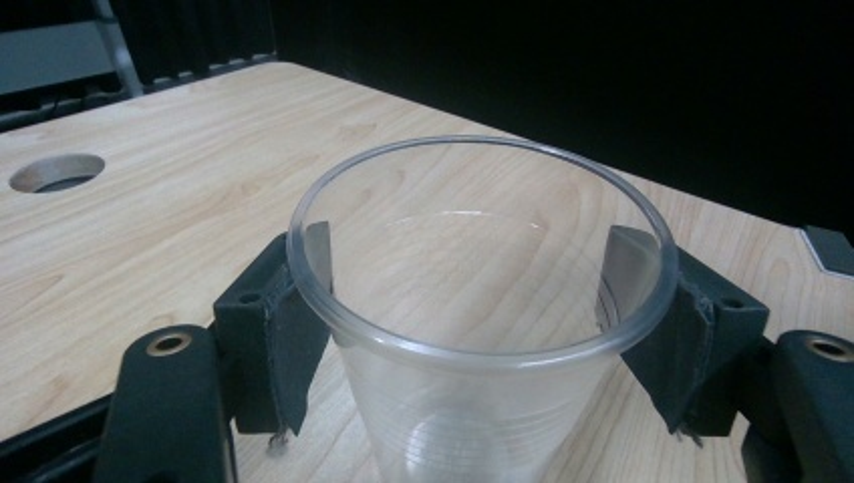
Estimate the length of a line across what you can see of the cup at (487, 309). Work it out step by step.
True size ≈ 5.2 cm
Endpoints: (315, 309), (665, 309)
Apparent size = 665 − 315 = 350 px
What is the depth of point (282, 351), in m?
0.072
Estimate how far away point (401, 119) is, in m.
0.370
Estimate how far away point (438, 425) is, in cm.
7.3
